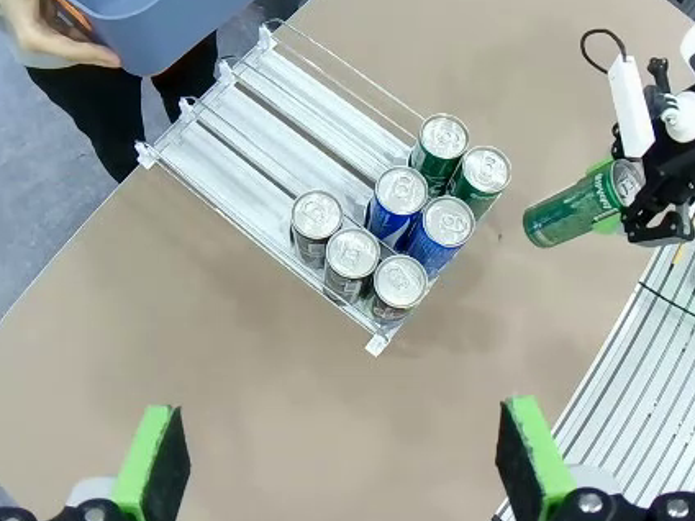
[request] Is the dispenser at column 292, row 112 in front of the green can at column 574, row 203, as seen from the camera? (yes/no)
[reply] no
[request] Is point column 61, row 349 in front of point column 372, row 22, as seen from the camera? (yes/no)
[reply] yes
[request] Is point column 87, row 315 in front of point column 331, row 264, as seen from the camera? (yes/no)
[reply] no
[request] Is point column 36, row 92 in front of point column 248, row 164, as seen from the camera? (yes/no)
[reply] no
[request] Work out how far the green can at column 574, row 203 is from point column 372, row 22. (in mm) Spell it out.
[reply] four hundred fifteen millimetres
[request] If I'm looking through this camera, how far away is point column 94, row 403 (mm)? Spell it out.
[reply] six hundred twenty-five millimetres
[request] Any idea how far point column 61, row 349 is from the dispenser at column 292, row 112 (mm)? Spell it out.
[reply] four hundred ten millimetres
